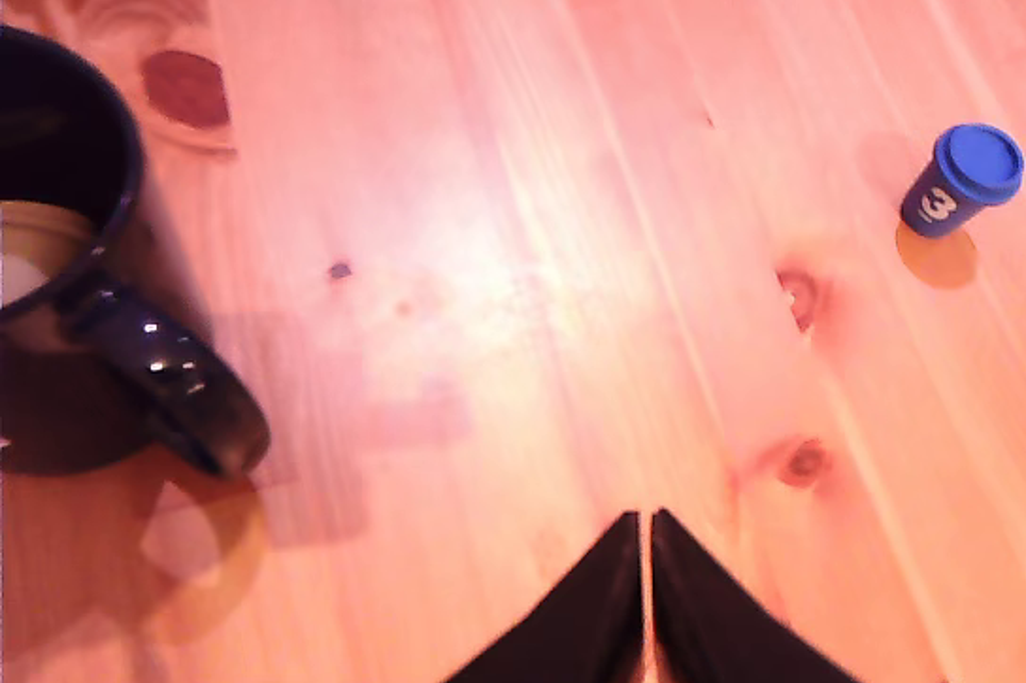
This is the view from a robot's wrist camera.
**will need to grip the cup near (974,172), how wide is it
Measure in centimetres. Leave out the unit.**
3

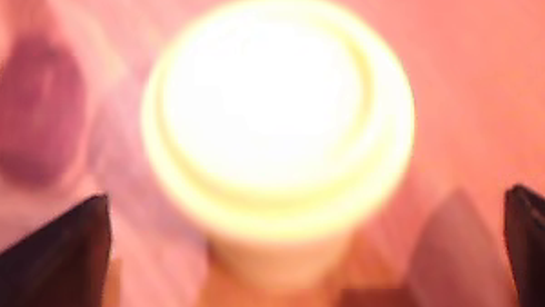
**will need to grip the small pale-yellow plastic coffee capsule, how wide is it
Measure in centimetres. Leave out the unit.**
4

